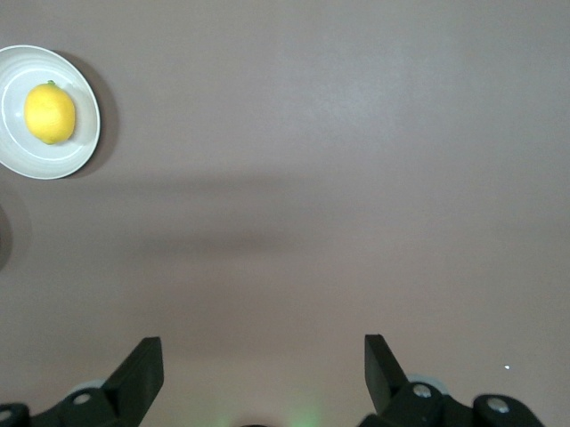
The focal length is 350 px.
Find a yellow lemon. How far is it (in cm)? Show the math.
Location: (49, 112)
Edge pixels: (31, 133), (68, 95)
Span in the image = sqrt((68 - 31)^2 + (133 - 95)^2) = 53 px
Real span: about 7.5 cm
Distance from the camera = focal length * real span / span in the image = 350 * 7.5 / 53 = 49.5 cm
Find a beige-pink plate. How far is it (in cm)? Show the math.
Location: (17, 156)
Edge pixels: (50, 51), (50, 179)
Span in the image = 179 - 51 = 128 px
Real span: about 19.3 cm
Distance from the camera = focal length * real span / span in the image = 350 * 19.3 / 128 = 52.8 cm
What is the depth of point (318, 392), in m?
0.640
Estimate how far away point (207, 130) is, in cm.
54.6
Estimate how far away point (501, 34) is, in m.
0.504
